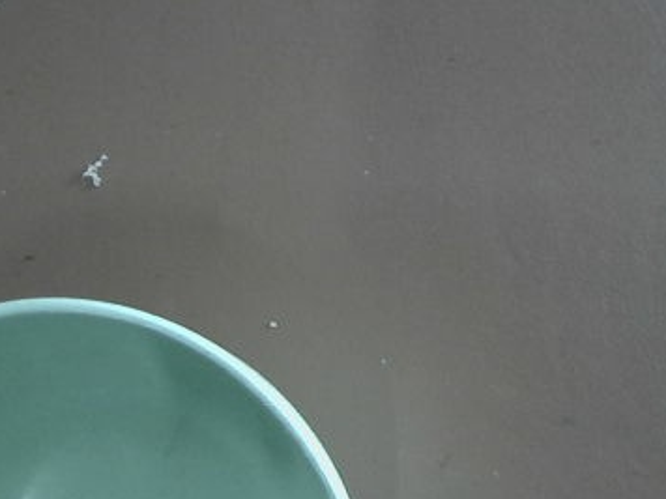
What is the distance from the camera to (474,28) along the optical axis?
0.225 m

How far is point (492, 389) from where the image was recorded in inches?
8.68

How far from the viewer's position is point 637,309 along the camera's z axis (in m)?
0.215

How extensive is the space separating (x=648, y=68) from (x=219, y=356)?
0.425 ft

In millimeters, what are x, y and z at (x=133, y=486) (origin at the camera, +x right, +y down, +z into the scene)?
(-49, 59, 222)

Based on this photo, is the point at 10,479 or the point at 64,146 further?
the point at 64,146

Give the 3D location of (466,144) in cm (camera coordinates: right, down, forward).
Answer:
(3.5, -2.7, 22.4)

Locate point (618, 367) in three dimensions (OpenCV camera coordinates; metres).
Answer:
(0.072, 0.030, 0.215)

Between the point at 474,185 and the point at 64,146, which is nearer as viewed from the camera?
the point at 474,185

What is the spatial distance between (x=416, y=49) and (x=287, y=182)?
49mm

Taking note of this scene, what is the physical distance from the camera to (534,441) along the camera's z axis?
0.716 ft

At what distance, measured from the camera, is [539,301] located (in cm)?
21.9

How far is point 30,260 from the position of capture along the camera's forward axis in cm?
24.4

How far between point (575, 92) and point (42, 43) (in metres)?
0.148

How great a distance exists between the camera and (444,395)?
22.3 centimetres

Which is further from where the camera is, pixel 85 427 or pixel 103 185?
pixel 103 185

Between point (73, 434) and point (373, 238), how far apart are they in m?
0.089

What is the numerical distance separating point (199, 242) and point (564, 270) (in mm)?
97

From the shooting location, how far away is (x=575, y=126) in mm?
219

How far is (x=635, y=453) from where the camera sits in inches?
8.42

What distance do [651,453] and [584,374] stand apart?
0.98 inches
